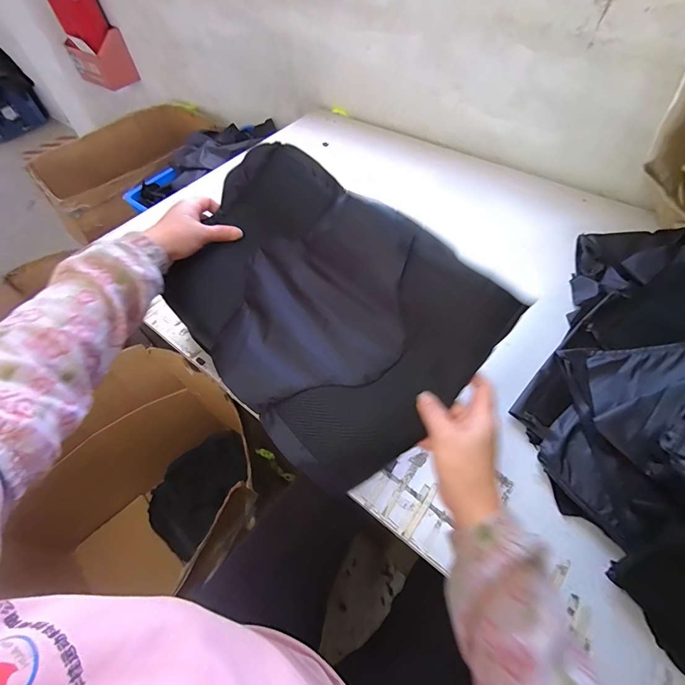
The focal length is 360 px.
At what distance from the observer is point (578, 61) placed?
0.71m

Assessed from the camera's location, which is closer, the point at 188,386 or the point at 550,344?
the point at 550,344

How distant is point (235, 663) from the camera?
10.38 inches

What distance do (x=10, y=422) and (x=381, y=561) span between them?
1050 mm

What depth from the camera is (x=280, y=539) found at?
0.56 m

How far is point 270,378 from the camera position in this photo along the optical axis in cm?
39.7

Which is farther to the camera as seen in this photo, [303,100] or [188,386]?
[303,100]

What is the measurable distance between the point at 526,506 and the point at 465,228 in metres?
0.61

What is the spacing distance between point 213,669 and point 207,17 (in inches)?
76.96

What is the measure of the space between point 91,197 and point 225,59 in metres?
0.88

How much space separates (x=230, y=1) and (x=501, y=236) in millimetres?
1385

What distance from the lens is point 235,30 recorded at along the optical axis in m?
1.43

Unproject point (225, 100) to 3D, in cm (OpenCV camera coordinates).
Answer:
(-55.4, -115.0, 168.7)

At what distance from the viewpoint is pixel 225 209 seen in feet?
1.67

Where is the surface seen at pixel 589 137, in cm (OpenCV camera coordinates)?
(54.1, -44.8, 77.8)

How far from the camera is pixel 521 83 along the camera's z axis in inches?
31.23

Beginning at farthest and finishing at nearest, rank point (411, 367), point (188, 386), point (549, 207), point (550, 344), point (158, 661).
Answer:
point (188, 386)
point (549, 207)
point (550, 344)
point (411, 367)
point (158, 661)

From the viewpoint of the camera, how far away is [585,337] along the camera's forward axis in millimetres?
578

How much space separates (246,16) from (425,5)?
0.89 m

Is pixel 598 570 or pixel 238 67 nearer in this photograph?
pixel 598 570

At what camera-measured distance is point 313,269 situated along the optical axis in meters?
0.44

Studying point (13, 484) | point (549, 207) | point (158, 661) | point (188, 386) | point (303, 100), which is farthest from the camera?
point (303, 100)

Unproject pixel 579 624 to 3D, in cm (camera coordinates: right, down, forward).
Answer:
(26.8, 31.9, 40.2)
